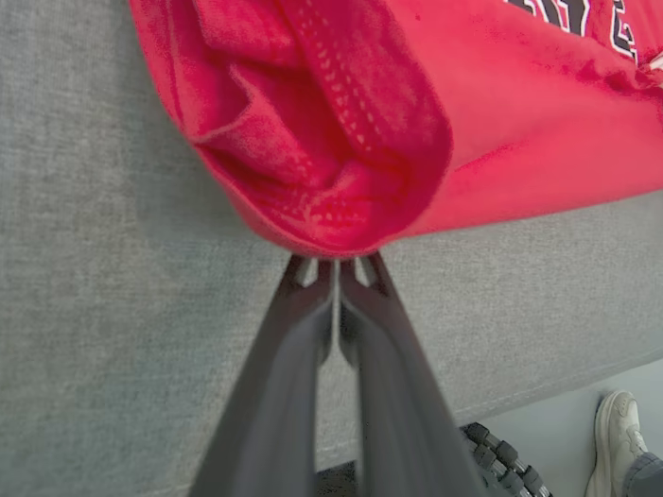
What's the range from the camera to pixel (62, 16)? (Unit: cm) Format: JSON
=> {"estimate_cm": 9.6}
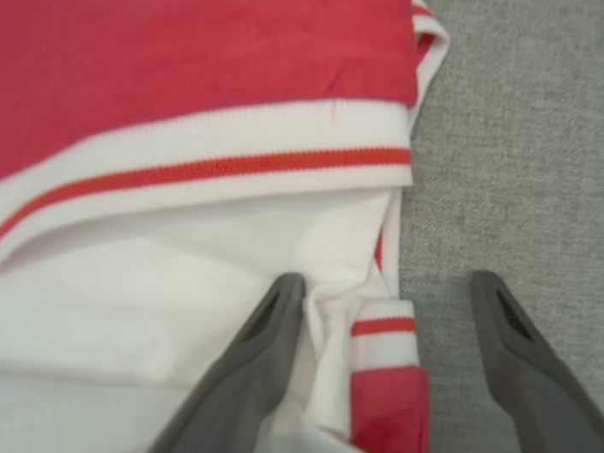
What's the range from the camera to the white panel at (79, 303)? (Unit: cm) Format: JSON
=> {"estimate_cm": 10.2}
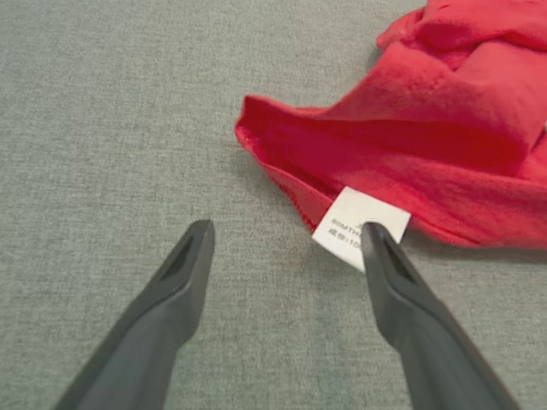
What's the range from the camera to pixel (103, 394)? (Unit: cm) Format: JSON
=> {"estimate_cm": 6.0}
